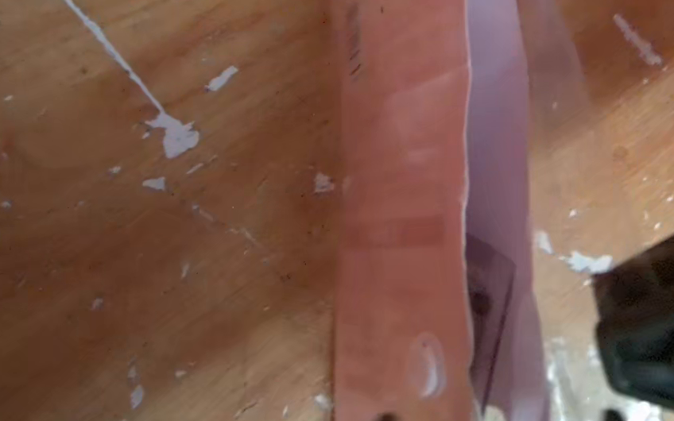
**Question:** What is the distance between the camera and the spot at pixel (22, 212) in m?
**Answer:** 0.18

**Question:** Estimate how far from the lens the spot at pixel (56, 369) is. Use m.
**Answer:** 0.17

**Question:** Estimate how far the spot at pixel (606, 146) lies from the spot at pixel (264, 63) in the physical scene. Use m.
**Answer:** 0.13

**Question:** Find the depth of the spot at pixel (606, 146). Use m.
**Answer:** 0.19

**Question:** Where along the depth axis is the spot at pixel (605, 129), counting from the camera in m?
**Answer:** 0.19

